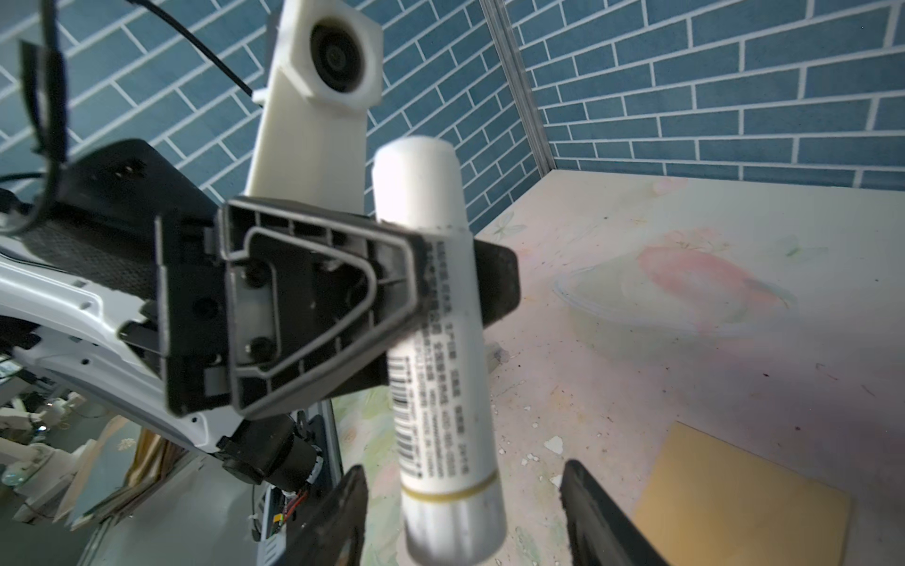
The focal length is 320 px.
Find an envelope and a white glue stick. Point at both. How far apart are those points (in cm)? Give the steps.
Envelope: at (734, 494), depth: about 25.3 cm
White glue stick: at (441, 407), depth: about 7.5 cm
Difference in the image plane: about 25.4 cm
Depth difference = 25.3 - 7.5 = 17.8 cm
Distance = sqrt(difference in the image plane^2 + depth difference^2) = sqrt(25.4^2 + 17.8^2) = 31.0 cm
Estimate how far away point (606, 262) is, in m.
0.496
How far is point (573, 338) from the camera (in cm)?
42.9
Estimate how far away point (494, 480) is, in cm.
8.2
